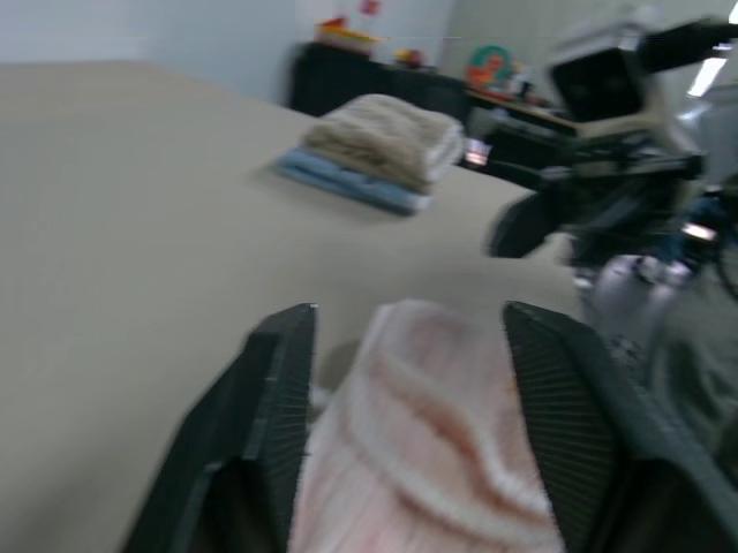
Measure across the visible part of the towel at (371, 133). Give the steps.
Physical span ~ 16.2 cm
Opposite edges: (322, 117), (456, 161)
Apparent span = sqrt((456 - 322)**2 + (161 - 117)**2) = 141 px
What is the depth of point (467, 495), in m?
0.197
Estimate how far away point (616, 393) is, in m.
0.064
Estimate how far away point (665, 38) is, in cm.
20.0
